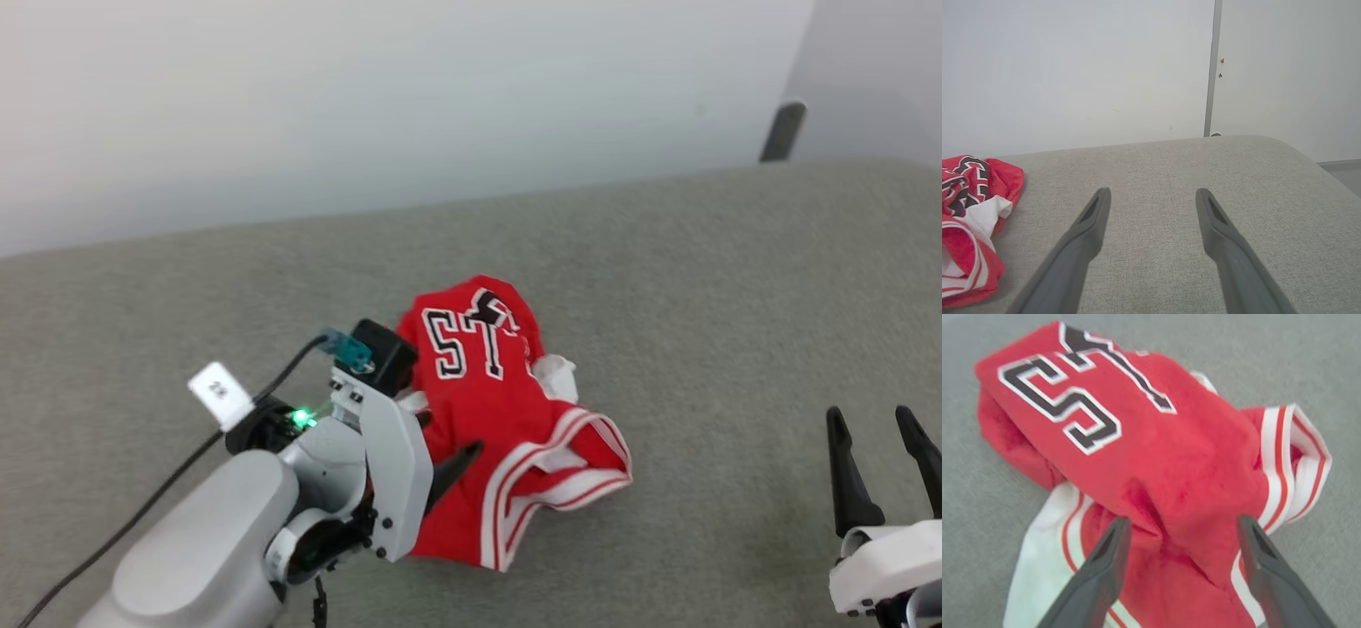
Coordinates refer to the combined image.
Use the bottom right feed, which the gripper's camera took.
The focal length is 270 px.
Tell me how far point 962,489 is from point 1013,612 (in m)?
0.089

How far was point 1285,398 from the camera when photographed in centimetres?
23.8

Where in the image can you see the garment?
(1178, 452)

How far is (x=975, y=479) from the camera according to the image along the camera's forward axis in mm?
196

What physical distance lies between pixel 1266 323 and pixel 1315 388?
0.090 metres

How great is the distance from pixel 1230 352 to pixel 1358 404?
142 mm

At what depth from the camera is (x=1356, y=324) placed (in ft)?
0.971

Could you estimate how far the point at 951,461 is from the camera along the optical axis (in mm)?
202

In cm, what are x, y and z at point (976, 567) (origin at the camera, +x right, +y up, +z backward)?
(-10.6, -5.9, -17.5)

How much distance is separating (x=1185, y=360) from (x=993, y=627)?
0.240 metres

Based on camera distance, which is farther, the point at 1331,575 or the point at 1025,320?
the point at 1025,320

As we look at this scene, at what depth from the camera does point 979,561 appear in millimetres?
177

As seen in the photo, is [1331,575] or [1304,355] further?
[1304,355]

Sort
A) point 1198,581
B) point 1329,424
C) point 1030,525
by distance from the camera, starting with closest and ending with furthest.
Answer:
1. point 1198,581
2. point 1030,525
3. point 1329,424

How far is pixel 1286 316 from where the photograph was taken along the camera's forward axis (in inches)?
11.17

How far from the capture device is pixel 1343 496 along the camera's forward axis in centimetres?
21.1

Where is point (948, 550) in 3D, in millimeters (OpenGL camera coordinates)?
(-125, -49, -179)

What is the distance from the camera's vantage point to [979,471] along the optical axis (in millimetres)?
198
